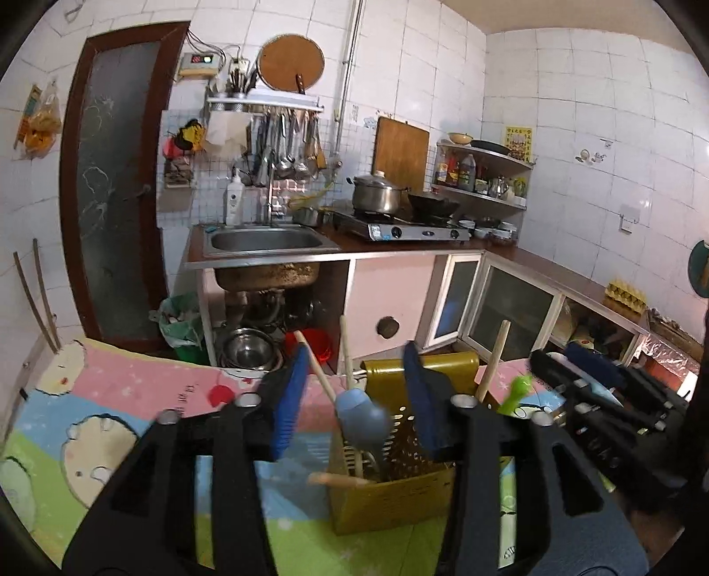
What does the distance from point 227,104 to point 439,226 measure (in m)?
1.246

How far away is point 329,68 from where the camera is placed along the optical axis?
1182mm

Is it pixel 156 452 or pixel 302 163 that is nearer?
pixel 156 452

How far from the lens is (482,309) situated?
1.579 m

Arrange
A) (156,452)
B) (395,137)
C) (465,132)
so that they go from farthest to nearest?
(465,132), (395,137), (156,452)

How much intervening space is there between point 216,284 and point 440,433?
3.550 ft

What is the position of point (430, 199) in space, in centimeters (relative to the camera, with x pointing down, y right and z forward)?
(-44.7, 40.9, 139.2)

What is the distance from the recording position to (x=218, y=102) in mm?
936

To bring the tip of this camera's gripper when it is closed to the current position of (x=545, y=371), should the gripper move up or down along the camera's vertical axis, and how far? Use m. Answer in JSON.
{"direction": "down", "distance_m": 0.021}

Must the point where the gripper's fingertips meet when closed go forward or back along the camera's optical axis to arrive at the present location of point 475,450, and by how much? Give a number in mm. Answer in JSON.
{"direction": "back", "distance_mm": 75}

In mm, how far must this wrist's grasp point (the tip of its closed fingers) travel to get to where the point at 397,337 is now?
1435

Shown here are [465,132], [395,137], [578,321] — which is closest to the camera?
[578,321]

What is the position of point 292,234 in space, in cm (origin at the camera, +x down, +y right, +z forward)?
(-21.0, -27.5, 117.7)

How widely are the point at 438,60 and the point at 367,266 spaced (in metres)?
1.696

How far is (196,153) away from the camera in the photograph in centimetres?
106.1

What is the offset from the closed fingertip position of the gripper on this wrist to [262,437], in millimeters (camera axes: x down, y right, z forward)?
(10, -26, -64)

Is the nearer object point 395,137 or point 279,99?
point 279,99

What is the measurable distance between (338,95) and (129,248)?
1.401 meters

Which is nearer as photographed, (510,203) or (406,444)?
(406,444)

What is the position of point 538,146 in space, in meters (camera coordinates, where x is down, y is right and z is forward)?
(-1.008, 1.369, 1.518)

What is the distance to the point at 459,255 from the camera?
1405 mm

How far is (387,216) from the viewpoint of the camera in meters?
1.327

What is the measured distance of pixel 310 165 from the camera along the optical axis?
1.313m

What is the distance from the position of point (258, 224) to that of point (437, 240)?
3.038 ft

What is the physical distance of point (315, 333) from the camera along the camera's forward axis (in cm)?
132.8

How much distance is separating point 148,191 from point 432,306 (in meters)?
1.629

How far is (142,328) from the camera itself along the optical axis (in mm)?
1218
